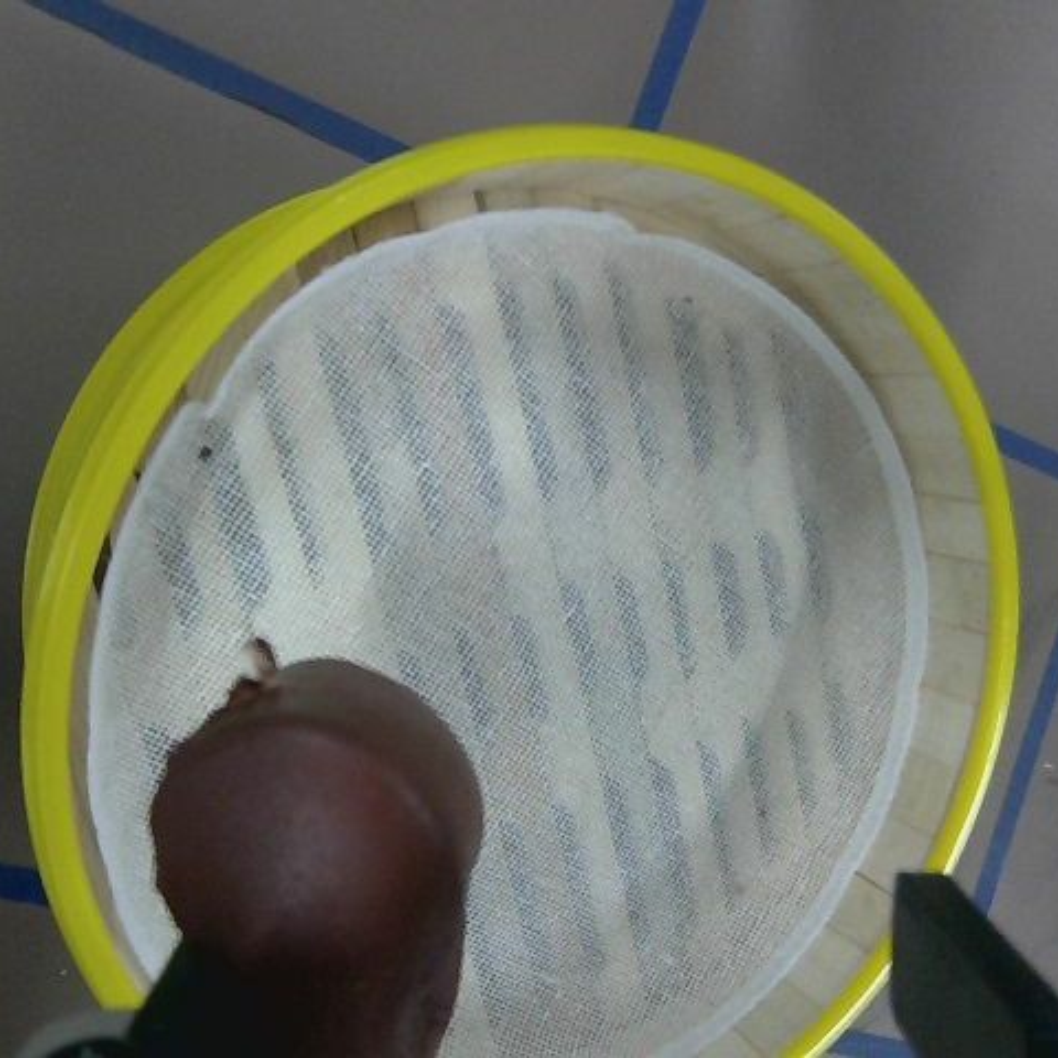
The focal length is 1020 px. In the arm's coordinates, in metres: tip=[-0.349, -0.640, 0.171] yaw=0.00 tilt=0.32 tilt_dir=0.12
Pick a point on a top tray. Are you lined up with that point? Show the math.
Top tray: pixel (984, 516)
Where the gripper would land: (364, 682)
Offset right in the image ≈ 0.127 m
Offset up in the image ≈ 0.055 m
Image right, in the arm's axes = (cos(yaw), sin(yaw)) = (cos(0.00), sin(0.00)) = (1.000, 0.000)
Image up, in the arm's axes = (-sin(yaw), cos(yaw)) = (0.000, 1.000)
Move = offset right * image right + offset up * image up = 0.127 * (1.000, 0.000) + 0.055 * (0.000, 1.000) = (0.127, 0.055) m
Goal = tip + move = (-0.349, -0.640) + (0.127, 0.055) = (-0.222, -0.585) m
Length of the move = sqrt(0.127^2 + 0.055^2) = 0.138 m
Lined up (within 0.02 m)? 0.138 >= 0.02, so no
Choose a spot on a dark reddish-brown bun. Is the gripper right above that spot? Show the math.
Dark reddish-brown bun: pixel (316, 825)
Where the gripper would land: (364, 682)
Offset right in the image ≈ -0.044 m
Offset up in the image ≈ 0.027 m (measured in the arm's xy plane; from this camera angle, the point appears below the landing spot)
Image right, in the arm's axes = (cos(yaw), sin(yaw)) = (cos(0.00), sin(0.00)) = (1.000, 0.000)
Image up, in the arm's axes = (-sin(yaw), cos(yaw)) = (0.000, 1.000)
Move = offset right * image right + offset up * image up = -0.044 * (1.000, 0.000) + 0.027 * (0.000, 1.000) = (-0.044, 0.027) m
Goal = tip + move = (-0.349, -0.640) + (-0.044, 0.027) = (-0.393, -0.613) m
Length of the move = sqrt((-0.044)^2 + 0.027^2) = 0.052 m
Lined up (within 0.02 m)? 0.052 >= 0.02, so no
